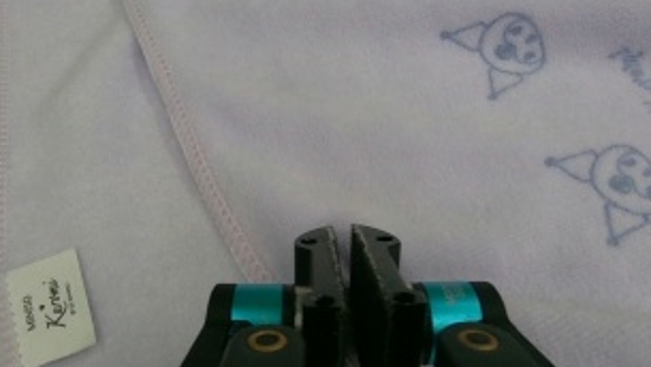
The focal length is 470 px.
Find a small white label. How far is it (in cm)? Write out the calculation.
Pixel: (48, 308)
Opposite edges: (13, 318), (88, 300)
Span in the image = sqrt((88 - 13)^2 + (318 - 300)^2) = 77 px
True span: about 2.0 cm
Distance = focal length * true span / span in the image = 470 * 2.0 / 77 = 12.2 cm
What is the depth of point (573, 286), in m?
0.100
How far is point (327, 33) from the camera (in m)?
0.156
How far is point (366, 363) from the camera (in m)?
0.089
